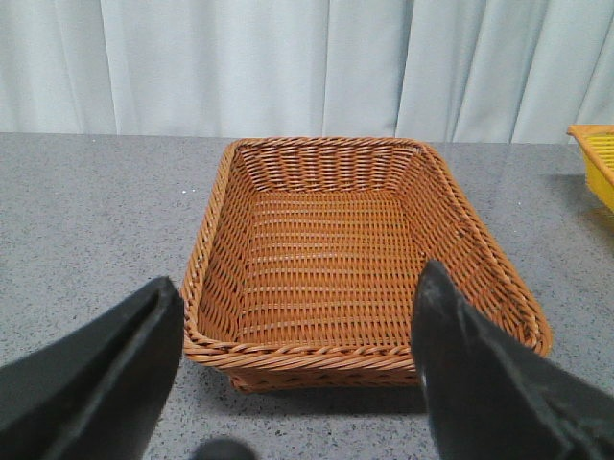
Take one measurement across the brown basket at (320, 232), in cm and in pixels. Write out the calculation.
Actual span ≈ 24.4 cm
Edge pixels: (188, 267), (503, 255)
Apparent span = √((503 − 188)² + (267 − 255)²) = 315 px
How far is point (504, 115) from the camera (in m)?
0.746
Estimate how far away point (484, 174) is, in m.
0.659
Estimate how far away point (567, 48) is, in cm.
67.9
